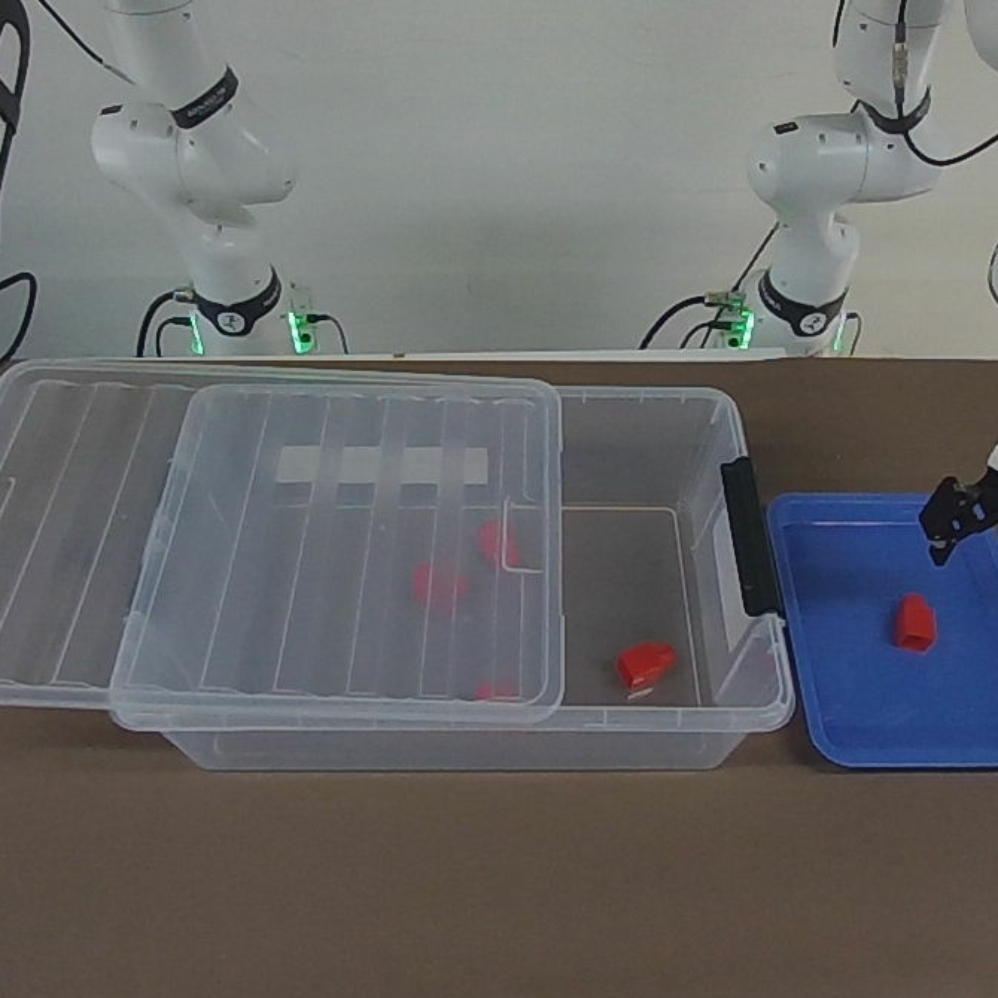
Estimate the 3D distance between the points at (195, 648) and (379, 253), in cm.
125.7
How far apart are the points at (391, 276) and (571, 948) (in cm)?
144.1
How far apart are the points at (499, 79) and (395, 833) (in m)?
1.270
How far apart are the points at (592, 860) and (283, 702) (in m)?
0.332
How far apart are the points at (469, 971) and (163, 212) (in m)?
0.957
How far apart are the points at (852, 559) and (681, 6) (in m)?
0.987
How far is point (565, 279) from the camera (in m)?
1.930
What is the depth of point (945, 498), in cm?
80.1
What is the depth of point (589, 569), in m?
1.050
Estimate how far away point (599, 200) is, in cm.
177.1
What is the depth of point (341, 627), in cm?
79.9
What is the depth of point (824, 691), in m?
0.959
